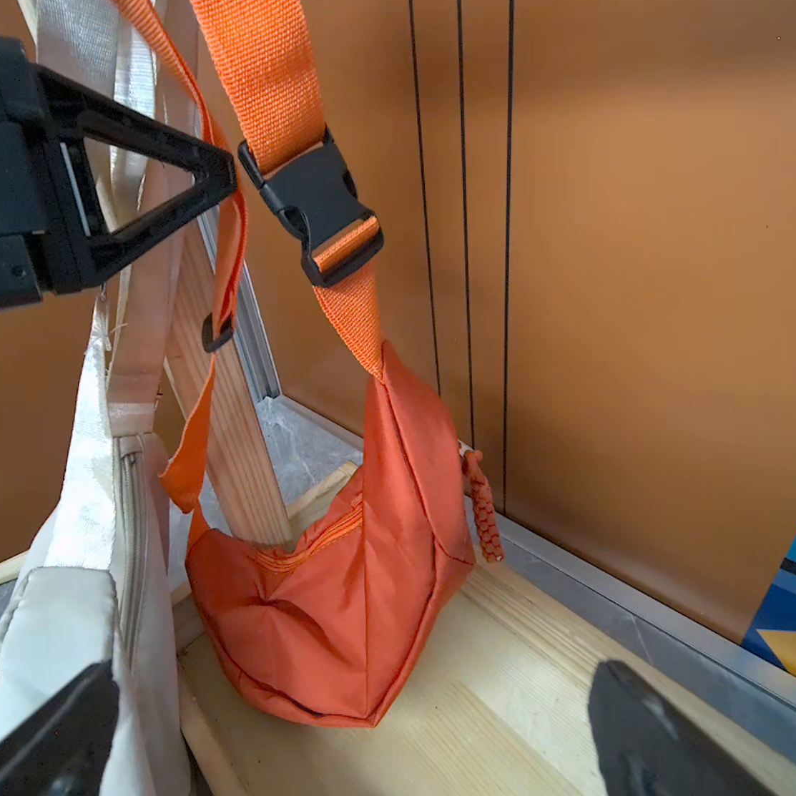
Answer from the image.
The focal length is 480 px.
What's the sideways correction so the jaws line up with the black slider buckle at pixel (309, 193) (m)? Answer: The side-to-side move that centers the gripper on the black slider buckle at pixel (309, 193) is 0.021m to the left.
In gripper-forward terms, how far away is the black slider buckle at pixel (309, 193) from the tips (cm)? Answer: Moving straight along its axis, the tool tip reaches the level of the black slider buckle at pixel (309, 193) after 16.0cm.
